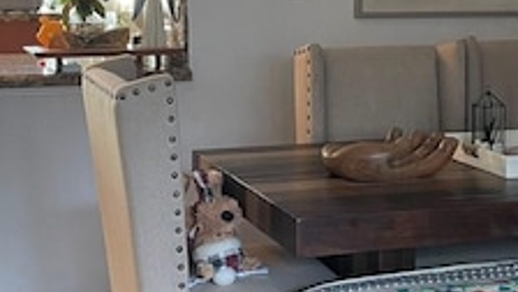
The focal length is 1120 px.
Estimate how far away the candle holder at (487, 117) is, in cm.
364.1
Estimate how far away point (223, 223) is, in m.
2.705
